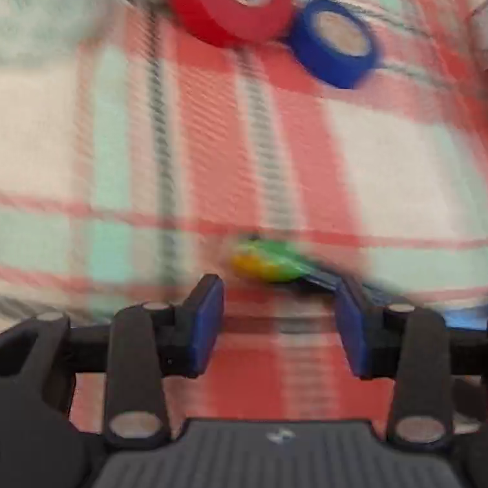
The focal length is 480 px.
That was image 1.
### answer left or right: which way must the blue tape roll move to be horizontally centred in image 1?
left

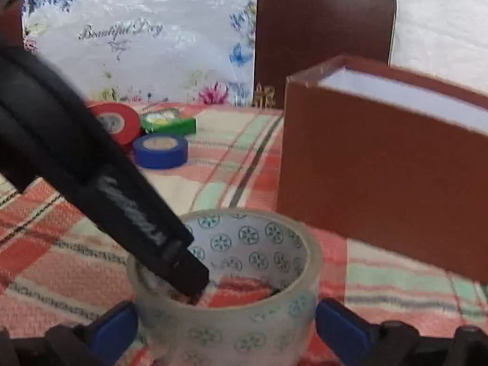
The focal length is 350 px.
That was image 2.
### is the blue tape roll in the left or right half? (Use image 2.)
left

